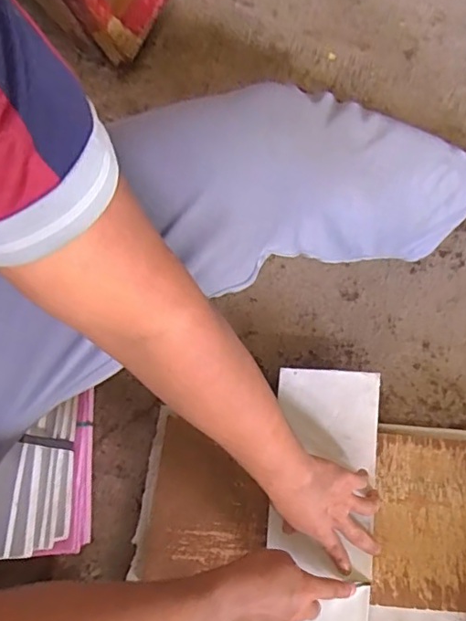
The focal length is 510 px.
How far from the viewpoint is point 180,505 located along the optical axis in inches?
25.93

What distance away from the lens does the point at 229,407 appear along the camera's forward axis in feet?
1.37

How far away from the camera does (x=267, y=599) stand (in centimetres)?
47.6

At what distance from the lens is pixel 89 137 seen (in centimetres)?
31.9

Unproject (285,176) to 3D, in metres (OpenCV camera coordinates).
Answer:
(0.052, -0.107, 0.469)

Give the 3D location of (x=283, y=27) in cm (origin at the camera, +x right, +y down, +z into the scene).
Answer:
(10.4, -46.2, 98.0)

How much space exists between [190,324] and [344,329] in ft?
1.40

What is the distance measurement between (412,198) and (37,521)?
573 millimetres

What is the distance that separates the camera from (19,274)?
333 millimetres

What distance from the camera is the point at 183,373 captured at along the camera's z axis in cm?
39.0

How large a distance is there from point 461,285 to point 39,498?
64.8cm

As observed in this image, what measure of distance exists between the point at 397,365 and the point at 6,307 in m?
0.50

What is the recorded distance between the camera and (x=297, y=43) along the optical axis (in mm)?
969

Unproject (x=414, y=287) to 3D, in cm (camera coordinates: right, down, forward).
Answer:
(28.4, -2.7, 76.7)

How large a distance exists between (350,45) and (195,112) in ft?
2.03

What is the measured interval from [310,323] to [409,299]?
157 millimetres

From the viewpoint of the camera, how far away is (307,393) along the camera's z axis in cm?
66.7

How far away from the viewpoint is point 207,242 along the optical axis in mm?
472
